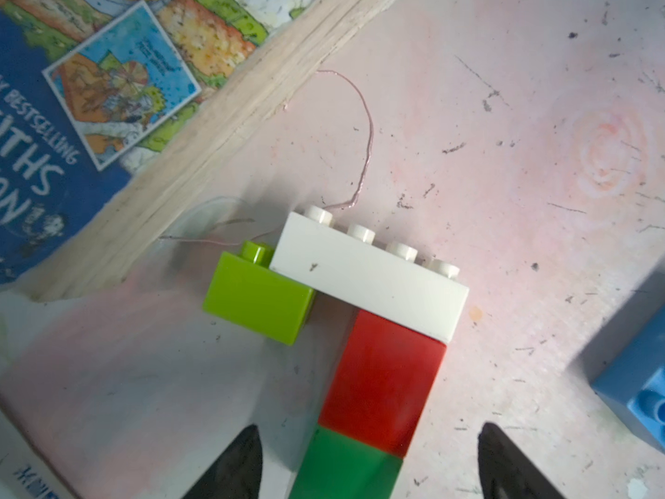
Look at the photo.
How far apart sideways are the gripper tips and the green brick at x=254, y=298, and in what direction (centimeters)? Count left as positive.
3.8

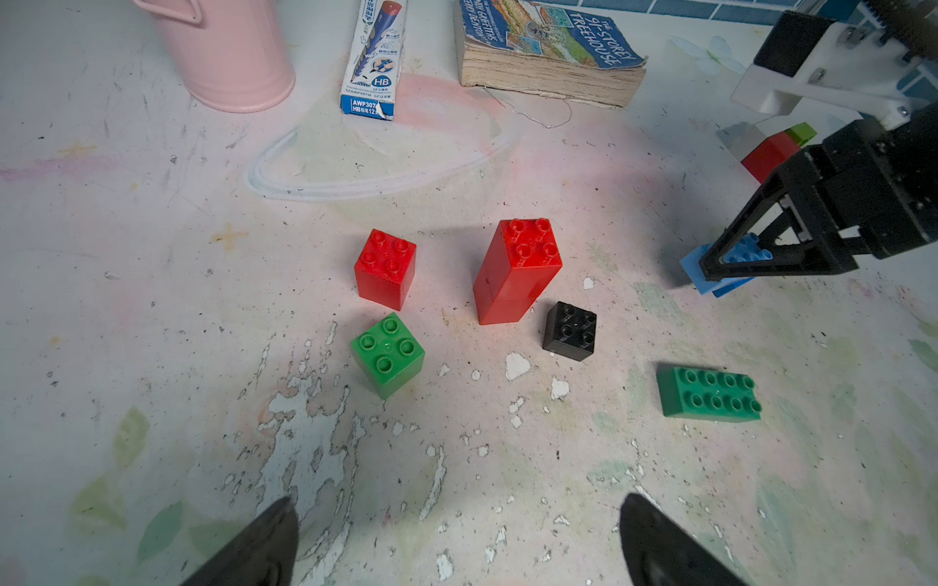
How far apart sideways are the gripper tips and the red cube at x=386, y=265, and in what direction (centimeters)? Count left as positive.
4.6

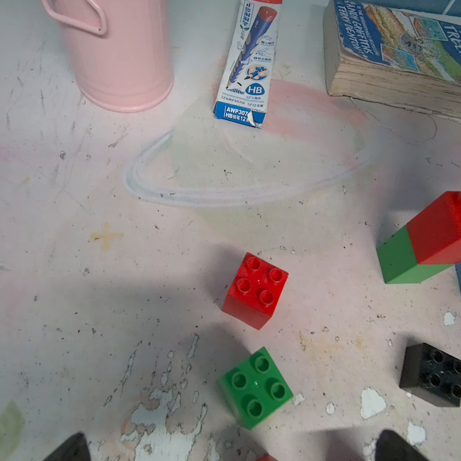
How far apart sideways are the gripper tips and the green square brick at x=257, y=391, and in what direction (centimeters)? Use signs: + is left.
-1.4

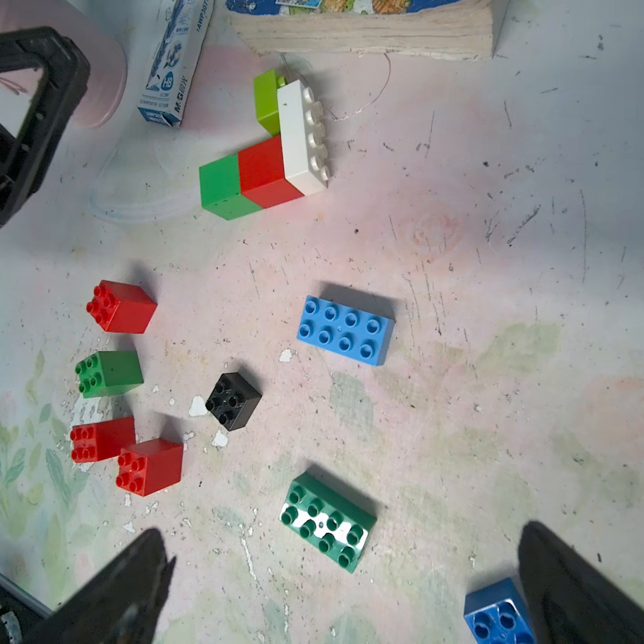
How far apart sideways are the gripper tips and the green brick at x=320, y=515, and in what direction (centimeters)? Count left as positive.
1.2

